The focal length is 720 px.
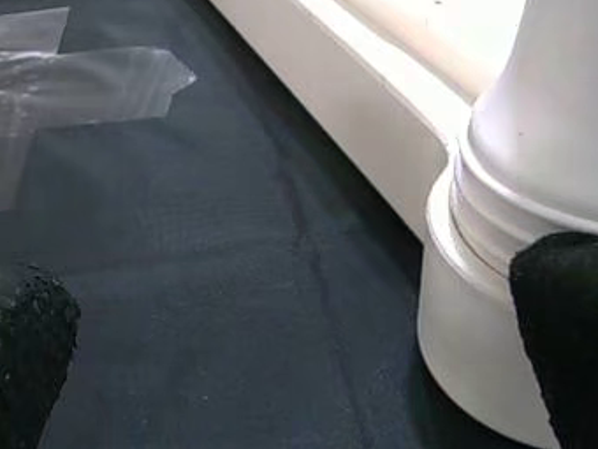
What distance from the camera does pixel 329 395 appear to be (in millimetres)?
201

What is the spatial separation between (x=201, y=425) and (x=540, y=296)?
0.122 meters

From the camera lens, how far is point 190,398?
0.200 metres

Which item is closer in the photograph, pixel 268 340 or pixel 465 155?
pixel 465 155

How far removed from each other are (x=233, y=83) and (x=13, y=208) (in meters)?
0.117

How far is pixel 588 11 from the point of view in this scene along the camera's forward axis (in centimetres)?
10.6

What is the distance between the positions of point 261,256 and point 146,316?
0.044m

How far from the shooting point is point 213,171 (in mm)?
280

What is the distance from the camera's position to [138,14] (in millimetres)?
405

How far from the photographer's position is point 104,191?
27.6 centimetres

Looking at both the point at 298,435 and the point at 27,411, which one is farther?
the point at 298,435

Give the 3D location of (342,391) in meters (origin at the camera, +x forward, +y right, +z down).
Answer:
(0.202, 0.012, 0.046)

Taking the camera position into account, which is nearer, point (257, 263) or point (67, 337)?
point (67, 337)

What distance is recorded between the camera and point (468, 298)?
0.516 feet

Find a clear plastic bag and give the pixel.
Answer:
[7,90]

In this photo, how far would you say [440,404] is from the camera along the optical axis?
19.7 cm

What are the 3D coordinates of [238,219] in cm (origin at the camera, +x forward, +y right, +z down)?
(25.8, -2.2, -0.2)

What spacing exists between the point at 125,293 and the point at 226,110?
4.42 inches
